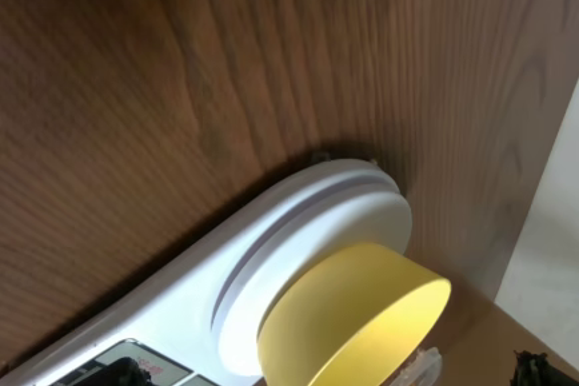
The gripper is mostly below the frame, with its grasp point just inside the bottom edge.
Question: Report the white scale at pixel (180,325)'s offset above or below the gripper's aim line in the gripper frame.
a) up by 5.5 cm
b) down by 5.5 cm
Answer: b

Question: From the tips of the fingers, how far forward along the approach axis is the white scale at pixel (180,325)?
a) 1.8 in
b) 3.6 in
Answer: b

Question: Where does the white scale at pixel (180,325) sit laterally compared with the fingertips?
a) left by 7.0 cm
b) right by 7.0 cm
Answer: a

